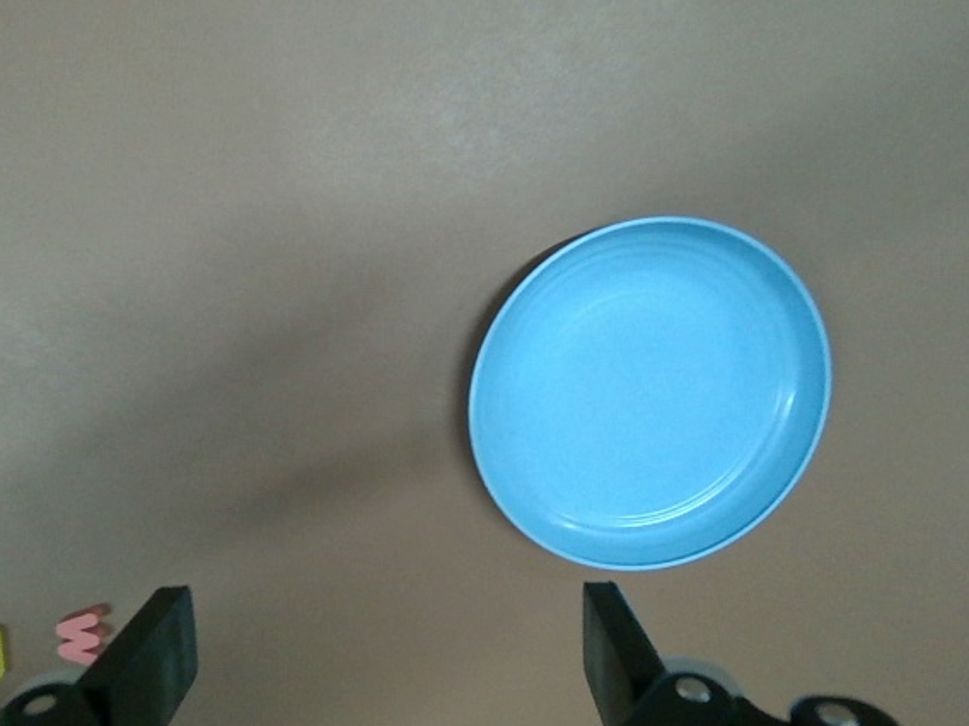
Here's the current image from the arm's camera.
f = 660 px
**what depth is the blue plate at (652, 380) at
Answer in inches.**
I'd estimate 14.5 in.

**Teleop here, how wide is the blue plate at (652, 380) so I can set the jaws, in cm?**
Somewhere near 19.5 cm.

